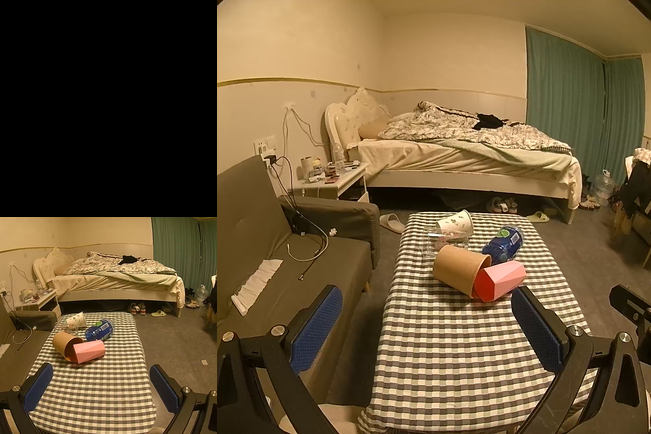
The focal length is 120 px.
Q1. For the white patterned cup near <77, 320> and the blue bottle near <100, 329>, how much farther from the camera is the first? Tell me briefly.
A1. Around 0.07 m, I think.

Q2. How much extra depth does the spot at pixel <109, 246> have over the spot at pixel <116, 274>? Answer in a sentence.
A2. The gap is 0.99 m.

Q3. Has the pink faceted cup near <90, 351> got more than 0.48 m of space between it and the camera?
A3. no

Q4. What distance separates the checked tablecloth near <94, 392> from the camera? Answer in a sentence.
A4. I'd say 0.28 m.

